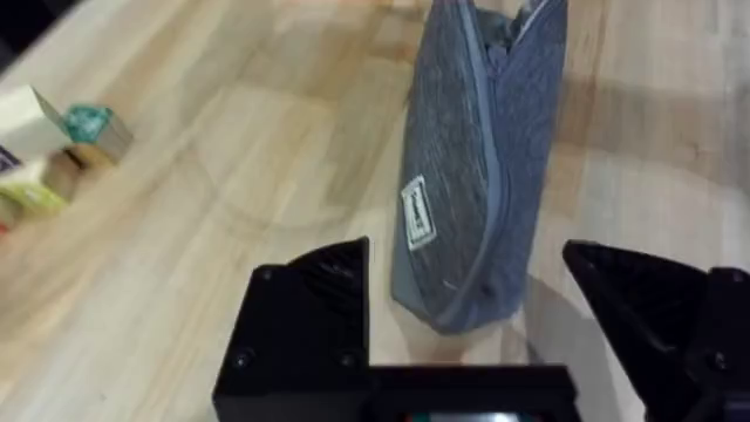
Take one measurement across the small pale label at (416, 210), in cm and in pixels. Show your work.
Physical span ≈ 3.8 cm
Edge pixels: (410, 181), (423, 245)
Span in pixels = sqrt((423 - 410)^2 + (245 - 181)^2) = 65 px
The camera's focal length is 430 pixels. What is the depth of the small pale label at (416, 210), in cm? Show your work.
Distance from the camera = focal length * physical span / span in pixels = 430 * 3.8 / 65 = 25.1 cm
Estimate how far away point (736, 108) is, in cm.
32.4
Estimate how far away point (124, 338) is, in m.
0.24
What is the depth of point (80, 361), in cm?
23.9
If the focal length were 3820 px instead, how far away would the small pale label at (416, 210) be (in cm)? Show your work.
Distance from the camera = focal length * physical span / span in pixels = 3820 * 3.8 / 65 = 223.3 cm
